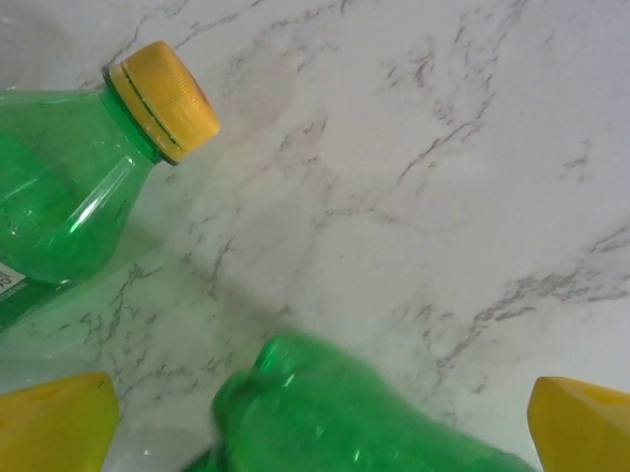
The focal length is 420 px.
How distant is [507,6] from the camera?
150 millimetres

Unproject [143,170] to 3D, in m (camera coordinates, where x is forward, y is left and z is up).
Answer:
(0.122, 0.050, 0.019)

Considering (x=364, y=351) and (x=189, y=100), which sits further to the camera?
(x=364, y=351)

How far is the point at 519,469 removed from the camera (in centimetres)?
12.4

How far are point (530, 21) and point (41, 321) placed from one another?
20.4cm

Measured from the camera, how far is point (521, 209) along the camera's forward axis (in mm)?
138

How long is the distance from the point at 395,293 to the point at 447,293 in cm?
1.6

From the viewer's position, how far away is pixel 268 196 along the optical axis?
0.485 feet

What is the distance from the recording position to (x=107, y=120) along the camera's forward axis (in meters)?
0.112

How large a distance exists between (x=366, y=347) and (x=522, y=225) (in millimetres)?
65

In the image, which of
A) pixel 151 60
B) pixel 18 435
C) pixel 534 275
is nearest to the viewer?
pixel 18 435

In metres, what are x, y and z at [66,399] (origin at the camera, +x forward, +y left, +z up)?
(0.078, 0.046, -0.031)

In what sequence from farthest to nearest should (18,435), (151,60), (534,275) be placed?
(534,275)
(151,60)
(18,435)

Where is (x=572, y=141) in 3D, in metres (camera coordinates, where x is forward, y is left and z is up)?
(0.139, -0.087, 0.032)

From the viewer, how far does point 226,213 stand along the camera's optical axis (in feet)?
0.487

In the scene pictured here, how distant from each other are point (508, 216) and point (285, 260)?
0.075 m

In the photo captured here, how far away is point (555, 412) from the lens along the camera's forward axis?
3.29 inches

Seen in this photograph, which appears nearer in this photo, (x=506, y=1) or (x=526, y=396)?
(x=526, y=396)

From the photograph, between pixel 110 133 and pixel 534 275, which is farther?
pixel 534 275

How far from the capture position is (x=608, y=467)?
0.226 ft

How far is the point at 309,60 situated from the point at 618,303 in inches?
5.20

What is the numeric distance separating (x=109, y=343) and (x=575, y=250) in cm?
15.8

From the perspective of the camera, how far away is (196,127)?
0.118 meters
